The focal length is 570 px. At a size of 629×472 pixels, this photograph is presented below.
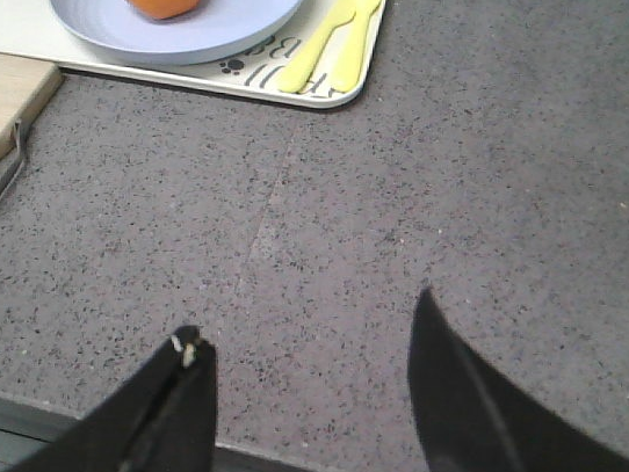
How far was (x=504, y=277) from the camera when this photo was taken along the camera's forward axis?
1.141 feet

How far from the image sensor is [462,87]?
0.443 m

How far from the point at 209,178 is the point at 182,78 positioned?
92mm

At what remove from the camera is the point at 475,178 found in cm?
39.2

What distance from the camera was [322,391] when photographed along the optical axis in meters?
0.309

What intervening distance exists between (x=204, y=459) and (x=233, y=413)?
20.4 centimetres

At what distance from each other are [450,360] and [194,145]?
1.121 ft

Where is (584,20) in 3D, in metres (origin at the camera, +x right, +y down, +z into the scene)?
(0.231, -0.185, 0.492)

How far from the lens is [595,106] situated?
17.01 inches

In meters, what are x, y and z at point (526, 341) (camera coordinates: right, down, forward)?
(0.117, 0.058, 0.326)

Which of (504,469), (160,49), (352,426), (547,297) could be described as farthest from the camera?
(160,49)

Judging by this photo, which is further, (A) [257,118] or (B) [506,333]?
(A) [257,118]

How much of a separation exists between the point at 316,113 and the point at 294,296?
0.509 feet

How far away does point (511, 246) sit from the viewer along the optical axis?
1.184 ft

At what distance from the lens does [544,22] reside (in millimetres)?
490

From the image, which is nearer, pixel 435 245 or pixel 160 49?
pixel 435 245

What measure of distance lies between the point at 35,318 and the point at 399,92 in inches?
11.75

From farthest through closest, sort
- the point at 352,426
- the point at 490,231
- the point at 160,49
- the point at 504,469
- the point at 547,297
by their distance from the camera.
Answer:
the point at 160,49 > the point at 490,231 > the point at 547,297 > the point at 352,426 > the point at 504,469

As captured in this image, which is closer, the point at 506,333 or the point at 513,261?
the point at 506,333

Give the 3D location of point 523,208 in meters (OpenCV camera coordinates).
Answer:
(0.136, -0.018, 0.378)

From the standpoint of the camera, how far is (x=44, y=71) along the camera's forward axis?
1.409 feet

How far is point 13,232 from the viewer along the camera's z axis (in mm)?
364

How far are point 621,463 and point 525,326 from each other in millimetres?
276
